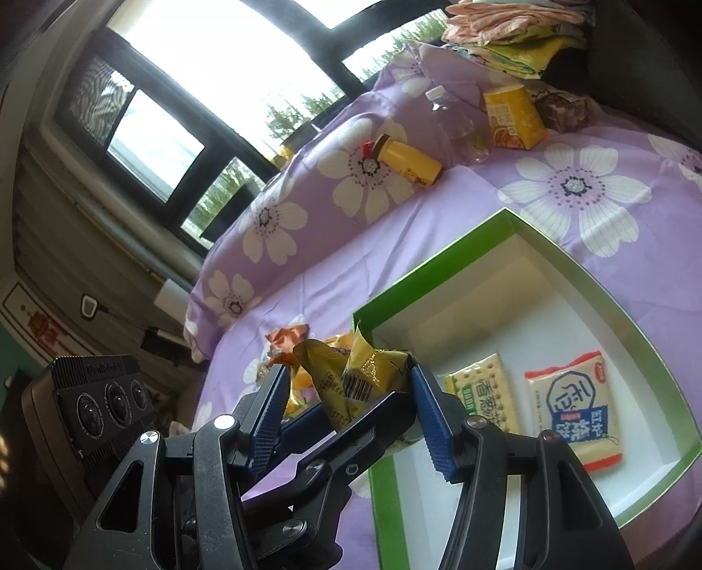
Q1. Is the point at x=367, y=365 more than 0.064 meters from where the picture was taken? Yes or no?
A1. Yes

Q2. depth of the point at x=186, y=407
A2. Roughly 1.800 meters

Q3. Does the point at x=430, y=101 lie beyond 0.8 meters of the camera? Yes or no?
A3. No

